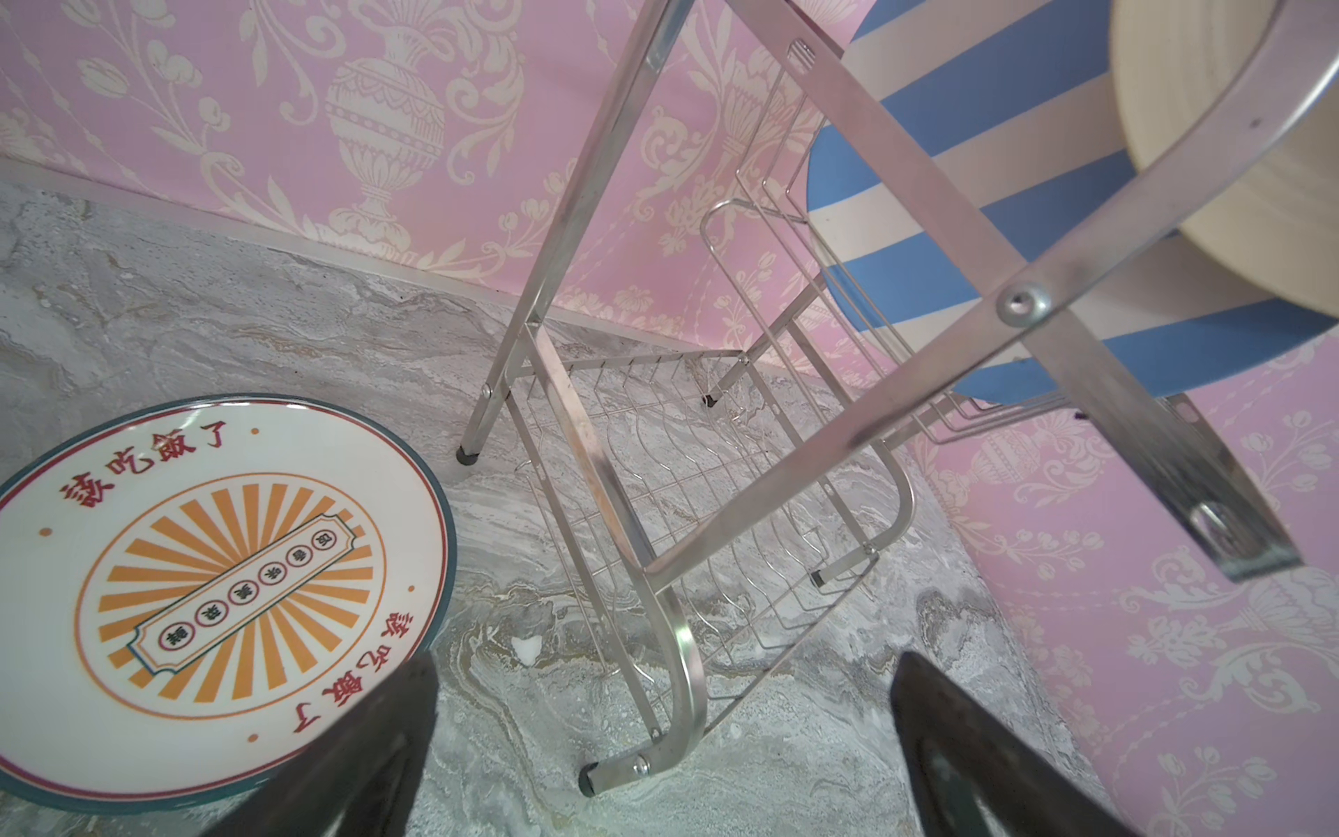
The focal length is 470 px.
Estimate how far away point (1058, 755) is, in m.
0.587
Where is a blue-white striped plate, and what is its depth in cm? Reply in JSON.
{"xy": [992, 77], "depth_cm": 19.7}
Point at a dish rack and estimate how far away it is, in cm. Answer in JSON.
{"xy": [718, 478], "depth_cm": 52.8}
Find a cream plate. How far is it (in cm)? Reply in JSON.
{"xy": [230, 542], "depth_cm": 25.9}
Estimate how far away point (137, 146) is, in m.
0.343
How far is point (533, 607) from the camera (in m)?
0.337
